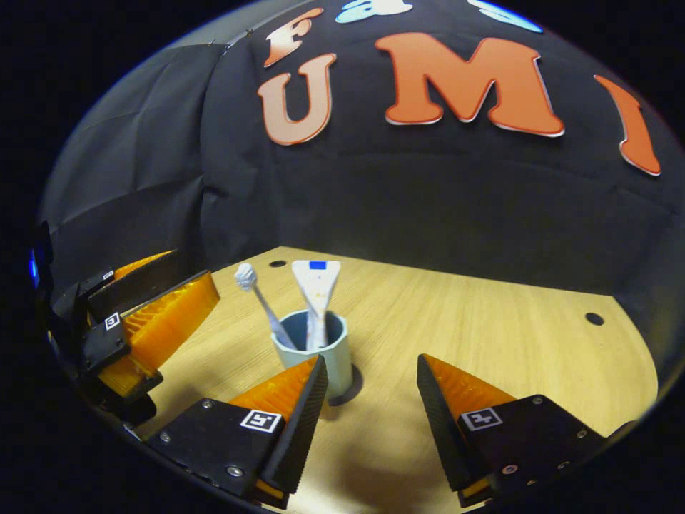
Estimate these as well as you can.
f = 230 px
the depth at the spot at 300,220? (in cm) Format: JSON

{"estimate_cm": 71.4}

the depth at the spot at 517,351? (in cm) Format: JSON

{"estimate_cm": 23.4}

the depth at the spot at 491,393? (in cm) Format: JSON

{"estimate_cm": 7.4}

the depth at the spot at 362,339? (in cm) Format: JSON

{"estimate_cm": 32.0}

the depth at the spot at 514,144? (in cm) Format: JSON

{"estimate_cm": 27.7}

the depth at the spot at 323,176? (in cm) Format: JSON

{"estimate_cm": 57.7}

